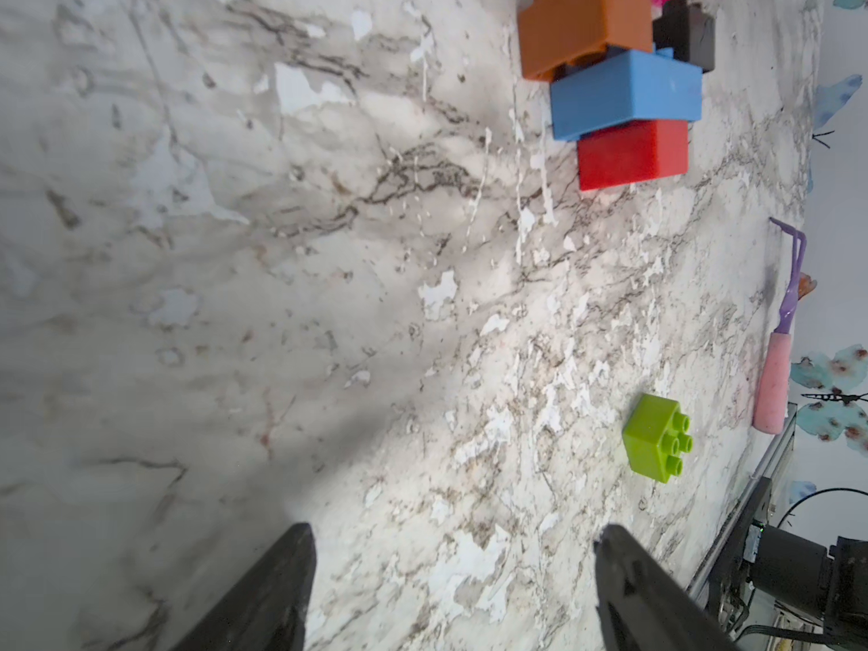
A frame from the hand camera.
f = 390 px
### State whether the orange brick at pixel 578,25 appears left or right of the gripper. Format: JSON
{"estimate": "right"}

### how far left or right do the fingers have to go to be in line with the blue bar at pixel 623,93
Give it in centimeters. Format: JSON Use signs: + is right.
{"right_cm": 5.6}

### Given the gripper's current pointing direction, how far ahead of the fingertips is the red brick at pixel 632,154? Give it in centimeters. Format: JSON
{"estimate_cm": 9.4}

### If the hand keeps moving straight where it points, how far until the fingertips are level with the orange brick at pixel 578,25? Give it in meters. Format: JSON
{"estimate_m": 0.080}

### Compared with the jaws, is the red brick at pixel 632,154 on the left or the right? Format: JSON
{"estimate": "right"}

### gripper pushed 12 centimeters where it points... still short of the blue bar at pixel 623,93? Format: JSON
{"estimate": false}

